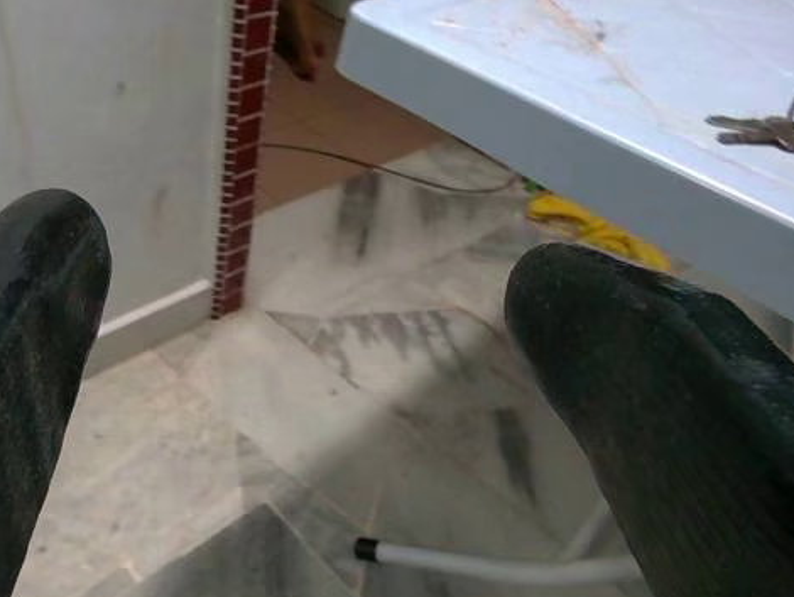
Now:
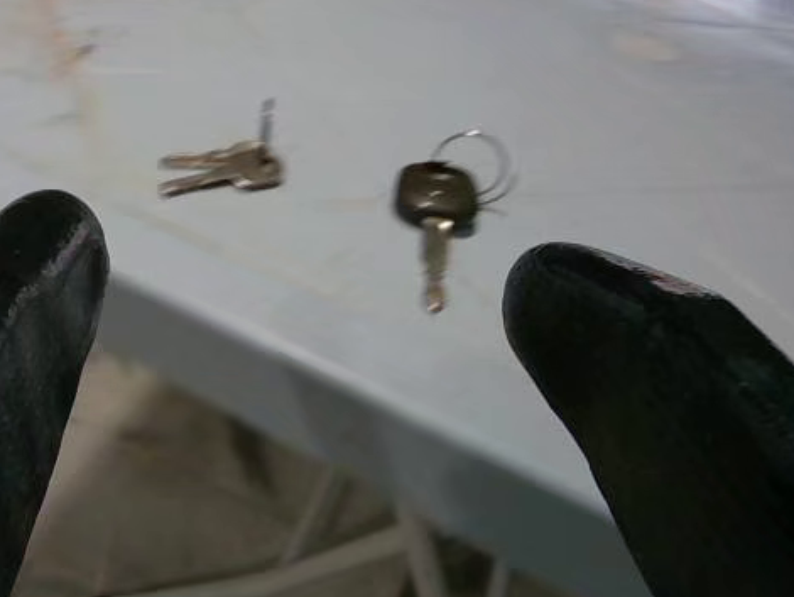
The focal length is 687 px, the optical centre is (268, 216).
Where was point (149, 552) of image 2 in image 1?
[414, 517]
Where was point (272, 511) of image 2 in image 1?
[534, 518]
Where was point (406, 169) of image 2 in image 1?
out of view
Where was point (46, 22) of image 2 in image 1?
[557, 12]
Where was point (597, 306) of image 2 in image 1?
on the gripper
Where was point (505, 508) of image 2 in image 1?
out of view
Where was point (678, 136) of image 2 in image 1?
out of view
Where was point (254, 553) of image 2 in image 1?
[513, 550]
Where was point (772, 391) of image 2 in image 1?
on the gripper
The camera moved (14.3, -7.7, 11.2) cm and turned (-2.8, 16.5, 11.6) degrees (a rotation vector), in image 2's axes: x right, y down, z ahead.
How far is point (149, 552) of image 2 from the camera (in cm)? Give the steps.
In image 1: (414, 517)
Lens distortion: small
Without the rotation = (414, 517) rotated by (2.8, -16.5, -11.6) degrees = (266, 455)
Parallax in x = 266 - 149 = 117 px
Pixels from centre = 266 - 268 = -2 px
Depth = (focal length · move right - pixels from centre · move ahead) / parallax = (687 · 14.3 - (-2) · 11.2) / 117 = (9824.1 - (-22.4)) / 117 = 9846.5 / 117 = 84.2 cm
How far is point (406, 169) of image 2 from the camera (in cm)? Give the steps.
In image 1: out of view, so can't triangulate
Depth ≈ 27.6 cm
